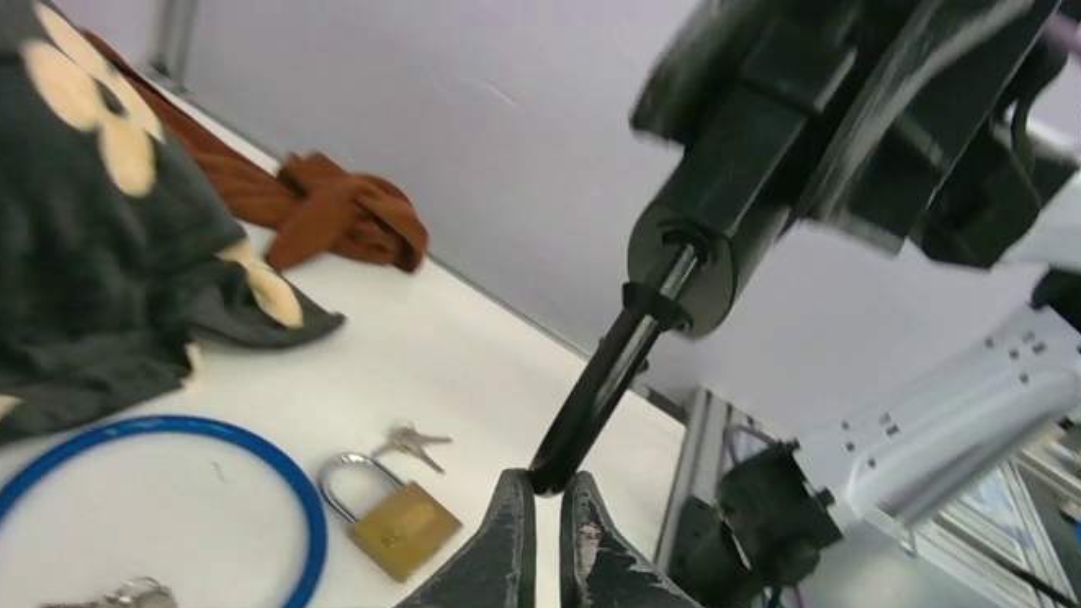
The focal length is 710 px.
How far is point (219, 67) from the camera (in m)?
0.80
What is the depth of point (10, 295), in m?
0.39
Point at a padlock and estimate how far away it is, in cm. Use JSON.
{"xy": [409, 523], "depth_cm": 48.3}
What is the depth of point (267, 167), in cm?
73.0
